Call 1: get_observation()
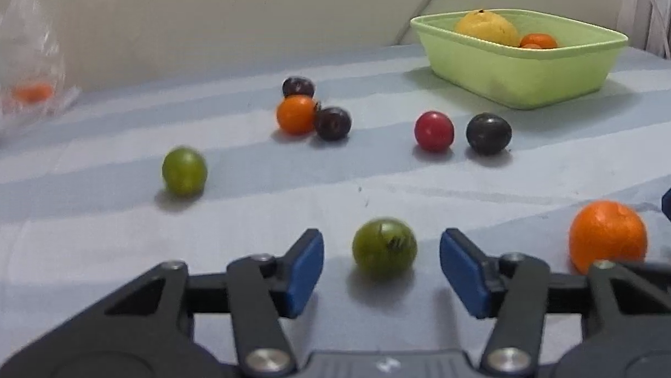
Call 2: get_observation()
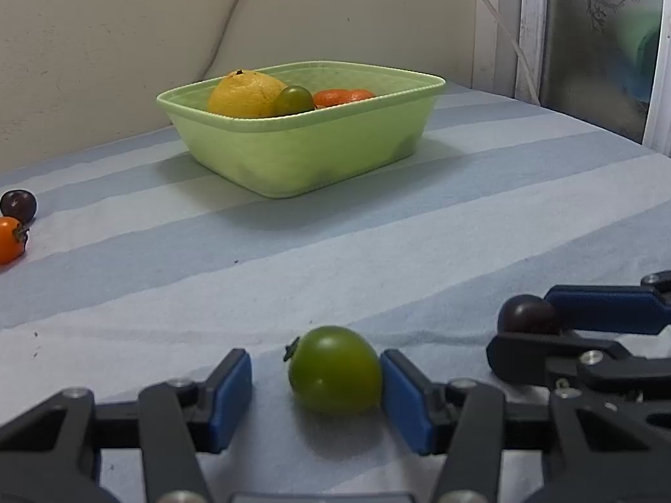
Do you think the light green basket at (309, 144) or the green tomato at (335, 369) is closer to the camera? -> the green tomato
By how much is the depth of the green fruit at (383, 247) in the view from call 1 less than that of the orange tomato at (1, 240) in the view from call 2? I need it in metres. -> 0.072 m
